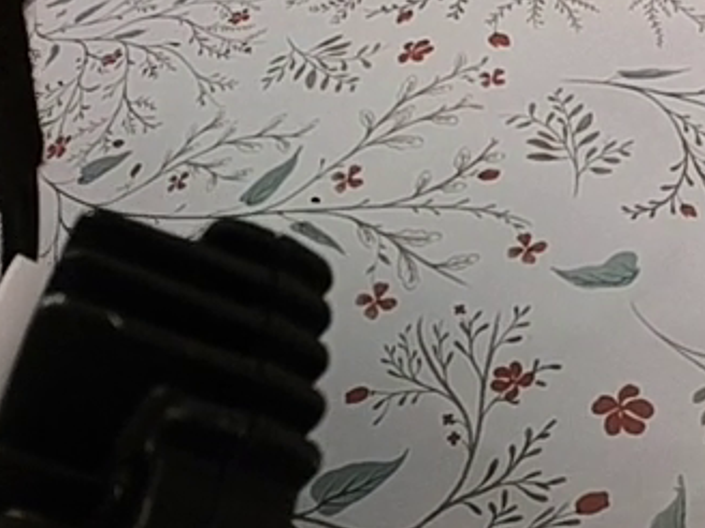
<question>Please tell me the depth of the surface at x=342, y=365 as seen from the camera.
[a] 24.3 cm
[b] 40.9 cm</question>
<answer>a</answer>
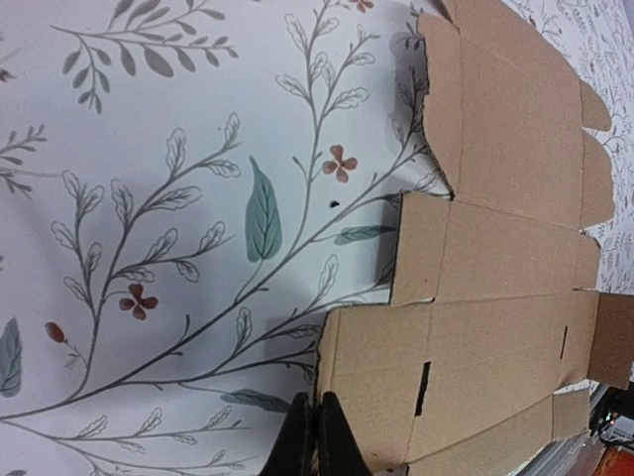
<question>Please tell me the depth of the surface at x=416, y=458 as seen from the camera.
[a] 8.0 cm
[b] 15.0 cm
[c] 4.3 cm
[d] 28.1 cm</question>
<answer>b</answer>
